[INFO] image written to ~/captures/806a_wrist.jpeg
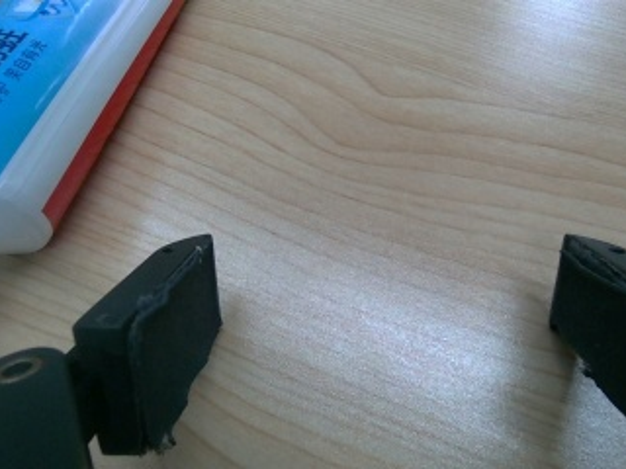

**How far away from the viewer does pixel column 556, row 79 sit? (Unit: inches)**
5.3

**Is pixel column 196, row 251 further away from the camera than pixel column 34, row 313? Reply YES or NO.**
NO

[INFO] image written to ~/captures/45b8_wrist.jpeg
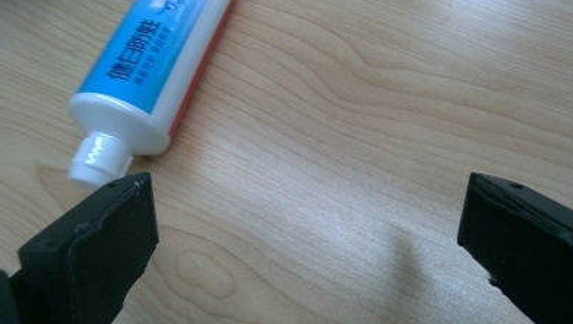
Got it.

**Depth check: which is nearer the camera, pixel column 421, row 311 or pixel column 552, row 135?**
pixel column 421, row 311

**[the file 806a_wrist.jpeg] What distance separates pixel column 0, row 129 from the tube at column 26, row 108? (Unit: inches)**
0.3

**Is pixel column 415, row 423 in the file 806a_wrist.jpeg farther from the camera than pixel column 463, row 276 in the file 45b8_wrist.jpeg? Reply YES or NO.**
NO

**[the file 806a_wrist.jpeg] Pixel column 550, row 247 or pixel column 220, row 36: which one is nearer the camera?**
pixel column 550, row 247

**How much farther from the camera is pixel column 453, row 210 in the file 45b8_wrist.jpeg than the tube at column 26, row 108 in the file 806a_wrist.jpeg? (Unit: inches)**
0.9

